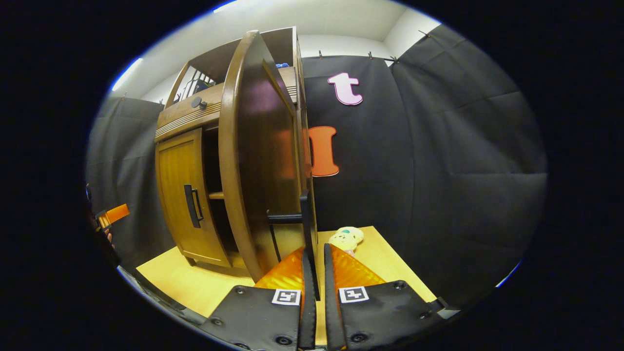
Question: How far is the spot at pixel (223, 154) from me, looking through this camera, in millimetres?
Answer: From the viewpoint of this photo, the spot at pixel (223, 154) is 100 millimetres away.

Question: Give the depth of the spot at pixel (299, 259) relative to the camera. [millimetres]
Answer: From where the picture was taken, the spot at pixel (299, 259) is about 109 millimetres away.

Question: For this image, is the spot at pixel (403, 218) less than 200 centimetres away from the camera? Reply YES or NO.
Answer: YES

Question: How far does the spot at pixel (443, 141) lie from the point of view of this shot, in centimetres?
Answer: The camera is separated from the spot at pixel (443, 141) by 56.8 centimetres.

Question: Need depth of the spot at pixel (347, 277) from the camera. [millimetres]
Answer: From the lens, the spot at pixel (347, 277) is about 76 millimetres away.

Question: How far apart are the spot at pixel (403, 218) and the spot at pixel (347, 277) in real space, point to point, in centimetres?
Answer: The spot at pixel (347, 277) lies at a distance from the spot at pixel (403, 218) of about 95.8 centimetres.

